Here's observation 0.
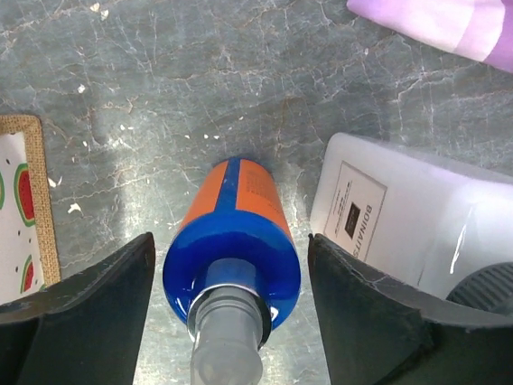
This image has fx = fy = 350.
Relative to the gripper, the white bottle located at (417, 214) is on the right.
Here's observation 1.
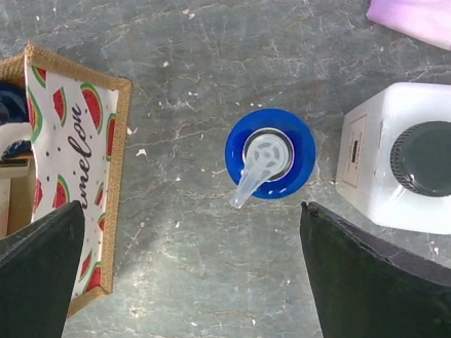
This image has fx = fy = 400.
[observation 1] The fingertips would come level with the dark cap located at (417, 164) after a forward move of 3.6 cm.
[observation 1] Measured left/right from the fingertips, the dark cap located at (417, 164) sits 10.4 cm right.
